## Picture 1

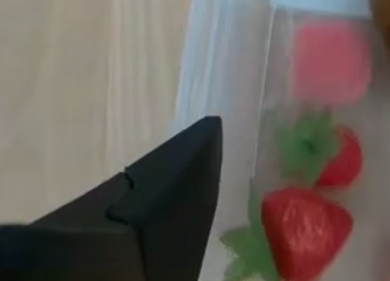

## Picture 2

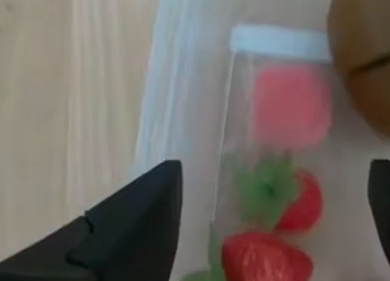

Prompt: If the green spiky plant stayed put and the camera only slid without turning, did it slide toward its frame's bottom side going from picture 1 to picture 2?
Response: no

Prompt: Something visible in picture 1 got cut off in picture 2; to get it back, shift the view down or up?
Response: down

